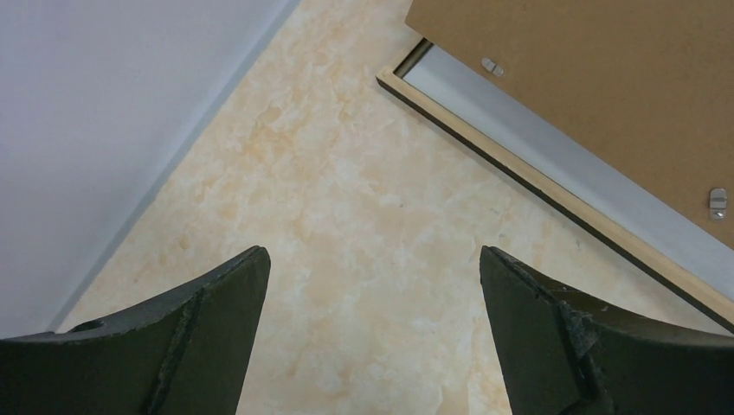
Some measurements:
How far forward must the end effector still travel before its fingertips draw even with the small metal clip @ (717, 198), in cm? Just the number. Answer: 8.3
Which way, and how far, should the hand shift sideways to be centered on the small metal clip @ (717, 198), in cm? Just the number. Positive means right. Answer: 22.9
